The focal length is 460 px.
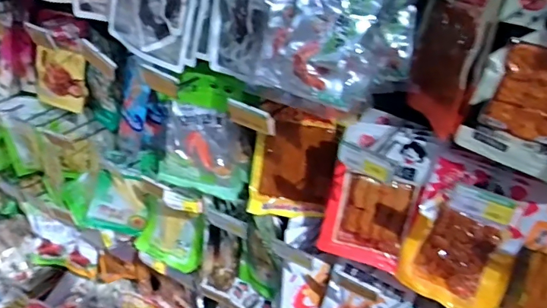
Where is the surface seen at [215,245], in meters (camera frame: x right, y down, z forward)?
(-0.136, 0.217, 1.082)

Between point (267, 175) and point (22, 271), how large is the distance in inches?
46.33

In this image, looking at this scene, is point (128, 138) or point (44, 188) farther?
point (44, 188)

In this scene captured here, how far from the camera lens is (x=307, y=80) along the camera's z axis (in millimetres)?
668

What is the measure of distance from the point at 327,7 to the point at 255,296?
74.1 centimetres

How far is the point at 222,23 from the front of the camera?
2.788 feet

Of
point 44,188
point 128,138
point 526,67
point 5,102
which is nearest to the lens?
point 526,67

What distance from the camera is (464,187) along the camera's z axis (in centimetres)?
59.8

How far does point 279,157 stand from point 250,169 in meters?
0.08

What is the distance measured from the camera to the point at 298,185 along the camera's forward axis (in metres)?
0.99

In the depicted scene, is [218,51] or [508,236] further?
[218,51]

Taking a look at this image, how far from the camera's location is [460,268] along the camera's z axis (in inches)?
29.91

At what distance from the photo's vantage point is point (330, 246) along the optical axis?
874 mm

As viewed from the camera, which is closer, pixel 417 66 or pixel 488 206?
pixel 488 206

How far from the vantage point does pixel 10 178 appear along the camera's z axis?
4.777 ft

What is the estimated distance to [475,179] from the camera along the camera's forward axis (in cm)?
73.1

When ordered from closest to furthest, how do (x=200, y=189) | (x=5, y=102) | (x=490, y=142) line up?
(x=490, y=142) < (x=200, y=189) < (x=5, y=102)

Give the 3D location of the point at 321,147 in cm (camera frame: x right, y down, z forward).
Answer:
(10.4, -1.2, 97.7)

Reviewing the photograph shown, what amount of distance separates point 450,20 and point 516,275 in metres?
0.43

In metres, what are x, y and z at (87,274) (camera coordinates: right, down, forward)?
(-0.570, 0.372, 1.431)

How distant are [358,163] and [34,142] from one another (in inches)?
41.60

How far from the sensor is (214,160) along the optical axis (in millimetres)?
958

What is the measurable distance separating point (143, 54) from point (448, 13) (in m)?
0.53
